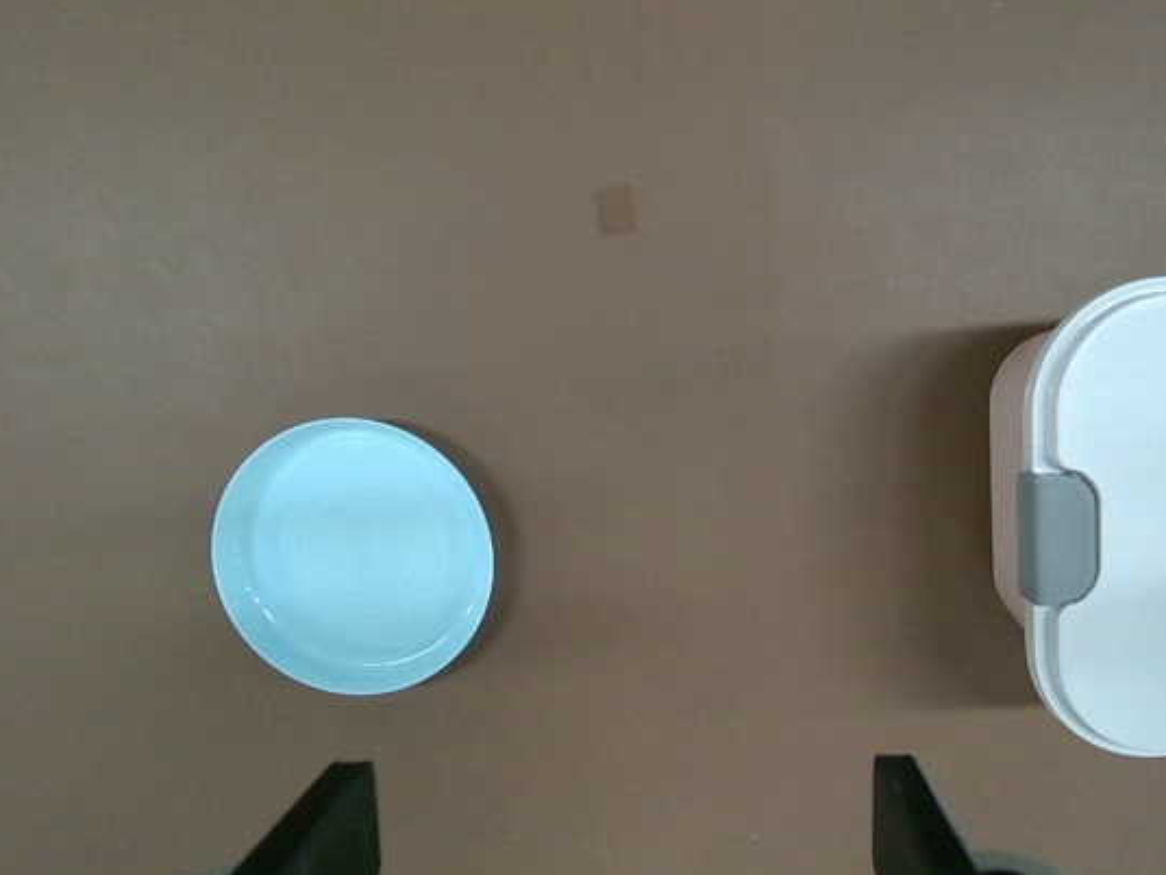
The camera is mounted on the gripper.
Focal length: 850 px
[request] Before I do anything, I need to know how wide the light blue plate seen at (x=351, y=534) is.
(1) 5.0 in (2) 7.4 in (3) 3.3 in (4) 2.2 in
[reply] 2
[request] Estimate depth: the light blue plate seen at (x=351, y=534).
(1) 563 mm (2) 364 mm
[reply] 1
